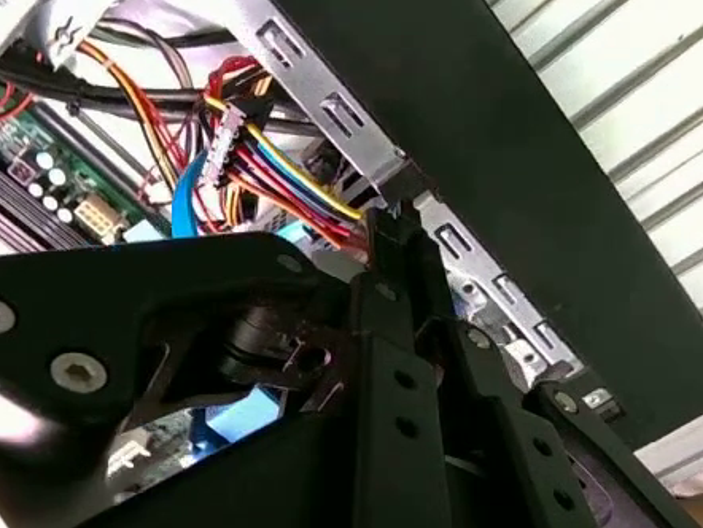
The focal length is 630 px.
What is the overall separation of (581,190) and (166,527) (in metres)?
0.137

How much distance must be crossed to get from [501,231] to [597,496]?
80mm

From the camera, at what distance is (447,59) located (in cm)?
14.8

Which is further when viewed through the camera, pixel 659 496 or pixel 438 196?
pixel 438 196

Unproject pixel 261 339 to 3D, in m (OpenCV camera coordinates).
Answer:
(-0.016, 0.013, 0.109)

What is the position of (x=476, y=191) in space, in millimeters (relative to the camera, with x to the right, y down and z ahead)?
(32, -19, 165)

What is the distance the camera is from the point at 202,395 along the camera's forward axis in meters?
0.105

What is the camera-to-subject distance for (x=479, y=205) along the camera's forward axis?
16.7 centimetres

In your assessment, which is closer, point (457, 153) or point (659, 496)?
point (659, 496)

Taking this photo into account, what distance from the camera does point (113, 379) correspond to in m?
0.072

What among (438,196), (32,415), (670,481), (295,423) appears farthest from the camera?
(670,481)

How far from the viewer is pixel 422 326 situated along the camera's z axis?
5.14 inches

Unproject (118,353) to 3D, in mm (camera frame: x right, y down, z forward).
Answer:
(-28, 11, 75)

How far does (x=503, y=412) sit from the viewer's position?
0.323 feet

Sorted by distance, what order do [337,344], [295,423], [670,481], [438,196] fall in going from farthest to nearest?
1. [670,481]
2. [438,196]
3. [337,344]
4. [295,423]

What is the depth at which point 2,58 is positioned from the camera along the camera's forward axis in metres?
0.239

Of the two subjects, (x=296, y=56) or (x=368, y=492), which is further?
(x=296, y=56)

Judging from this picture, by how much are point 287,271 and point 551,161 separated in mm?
83

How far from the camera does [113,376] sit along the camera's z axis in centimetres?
7.2

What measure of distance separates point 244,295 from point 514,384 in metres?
0.054

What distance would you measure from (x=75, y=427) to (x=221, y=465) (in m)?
0.017

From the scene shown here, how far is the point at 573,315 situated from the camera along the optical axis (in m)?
0.184

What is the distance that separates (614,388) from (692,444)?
31.4cm
